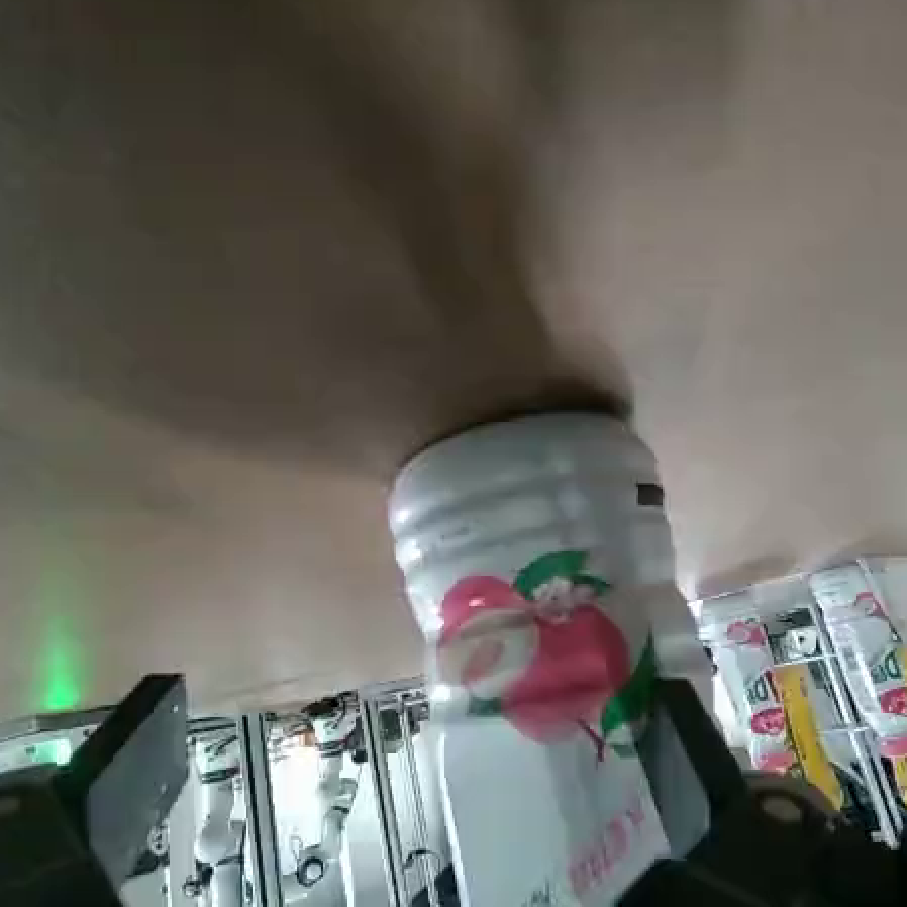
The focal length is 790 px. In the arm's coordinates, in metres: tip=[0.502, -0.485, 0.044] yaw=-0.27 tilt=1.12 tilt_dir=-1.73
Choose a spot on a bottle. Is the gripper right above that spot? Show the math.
Bottle: pixel (542, 645)
Going straight down, the gripper lands at: (378, 451)
Error right in the picture ≈ 0.025 m
Error up in the picture ≈ 0.006 m (as if seen from straight overhead; perspective puts the point's pixel below the landing spot)
Picture right, in the arm's axes = (cos(yaw), sin(yaw)) = (cos(-0.27), sin(-0.27)) = (0.964, -0.267)
Picture up, in the arm's axes = (-sin(yaw), cos(yaw)) = (0.267, 0.964)
Move = error right * picture right + error up * picture up = 0.025 * (0.964, -0.267) + 0.006 * (0.267, 0.964) = (0.026, -0.001) m
New position = tip + move = (0.502, -0.485) + (0.026, -0.001) = (0.528, -0.486) m
Distance to move = sqrt(0.026^2 + (-0.001)^2) = 0.026 m
Lined up (within 0.02 m)? 0.026 >= 0.02, so no
